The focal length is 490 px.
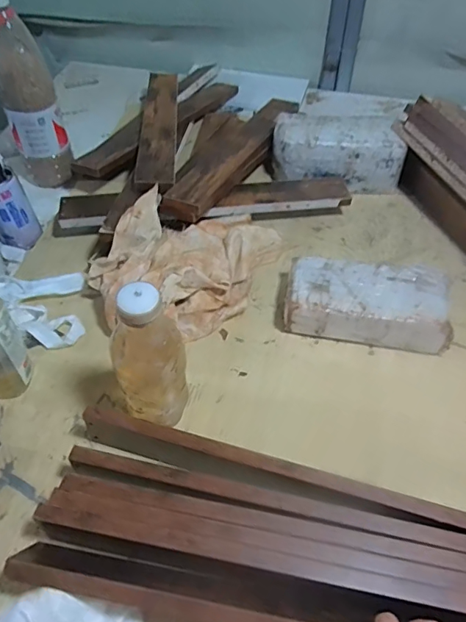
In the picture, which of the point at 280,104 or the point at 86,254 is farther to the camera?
the point at 280,104

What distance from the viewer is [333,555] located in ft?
1.425

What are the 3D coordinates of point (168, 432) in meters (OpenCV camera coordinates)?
(-0.067, 0.127, 0.509)

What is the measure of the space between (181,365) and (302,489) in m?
0.170

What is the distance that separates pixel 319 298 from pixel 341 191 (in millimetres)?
268

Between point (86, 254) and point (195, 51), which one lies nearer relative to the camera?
point (86, 254)

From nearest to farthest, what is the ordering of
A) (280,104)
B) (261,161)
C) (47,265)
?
(47,265) → (261,161) → (280,104)

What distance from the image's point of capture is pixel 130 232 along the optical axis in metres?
0.682

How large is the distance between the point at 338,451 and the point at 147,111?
0.716m

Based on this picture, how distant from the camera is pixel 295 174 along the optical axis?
0.852m

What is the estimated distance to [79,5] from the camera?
1.161 metres

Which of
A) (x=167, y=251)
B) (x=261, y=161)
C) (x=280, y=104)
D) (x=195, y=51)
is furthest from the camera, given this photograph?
(x=195, y=51)

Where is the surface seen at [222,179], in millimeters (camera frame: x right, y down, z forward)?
(-17, -210, 773)

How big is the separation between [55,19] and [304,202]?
33.94 inches

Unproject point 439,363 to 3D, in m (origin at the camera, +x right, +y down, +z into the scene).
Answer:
(0.267, 0.068, 0.631)

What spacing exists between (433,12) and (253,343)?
0.883 metres

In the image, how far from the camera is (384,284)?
0.651 meters

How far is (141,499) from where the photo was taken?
1.534 ft

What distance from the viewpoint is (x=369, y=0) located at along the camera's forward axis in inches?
40.49

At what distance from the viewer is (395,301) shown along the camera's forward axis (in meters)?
0.633

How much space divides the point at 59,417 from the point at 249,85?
34.70 inches

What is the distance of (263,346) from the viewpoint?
66.3 centimetres

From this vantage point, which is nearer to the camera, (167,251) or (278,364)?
(278,364)
